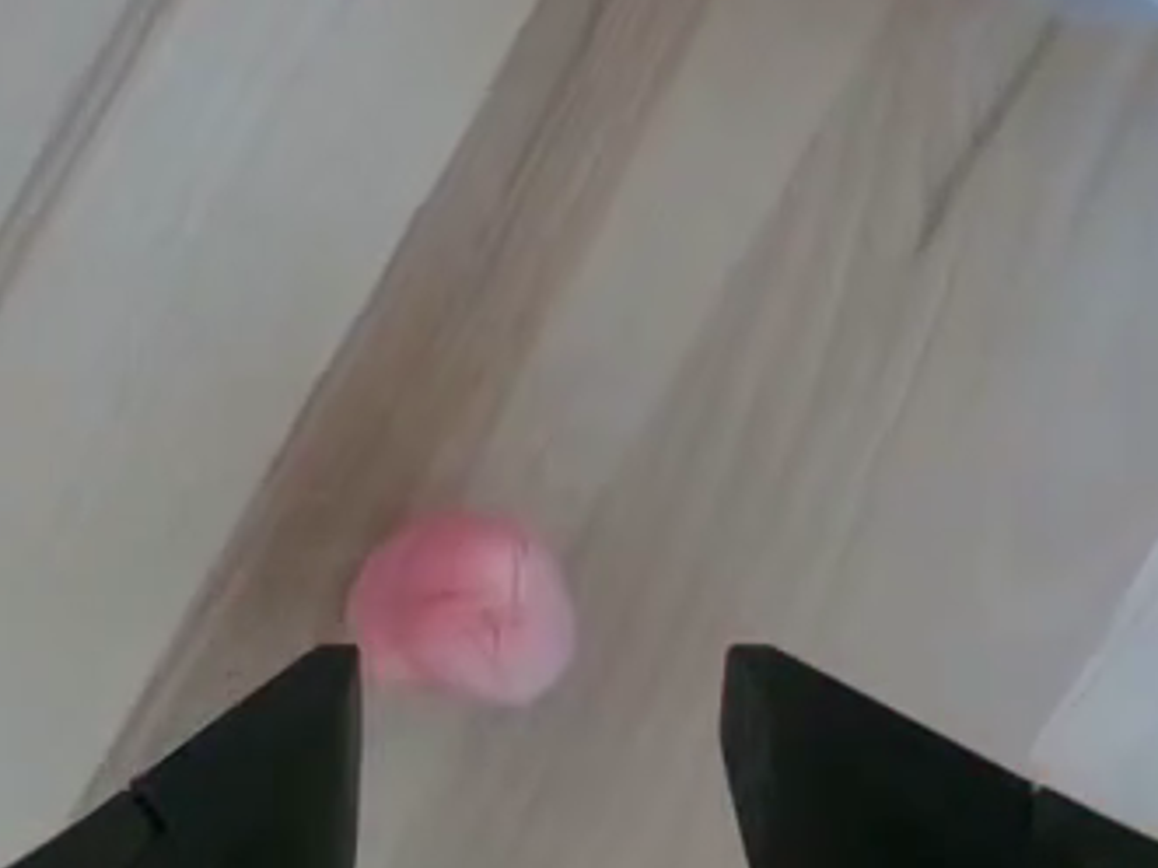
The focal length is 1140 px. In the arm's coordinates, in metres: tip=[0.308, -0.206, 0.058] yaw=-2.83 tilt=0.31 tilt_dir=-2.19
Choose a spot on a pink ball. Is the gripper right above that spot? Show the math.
Pink ball: pixel (467, 607)
Going straight down, the gripper lands at: (445, 598)
Offset right in the picture ≈ 0.003 m
Offset up in the picture ≈ -0.001 m
Picture right, in the arm's axes = (cos(yaw), sin(yaw)) = (cos(-2.83), sin(-2.83)) = (-0.952, -0.307)
Picture up, in the arm's axes = (-sin(yaw), cos(yaw)) = (0.307, -0.952)
Move = offset right * picture right + offset up * picture up = 0.003 * (-0.952, -0.307) + (-0.001) * (0.307, -0.952) = (-0.003, 0.000) m
Target = tip + move = (0.308, -0.206) + (-0.003, 0.000) = (0.305, -0.206) m
Length of the move = sqrt((-0.003)^2 + 0.000^2) = 0.003 m
Lined up (within 0.02 m)? 0.003 < 0.02, so yes
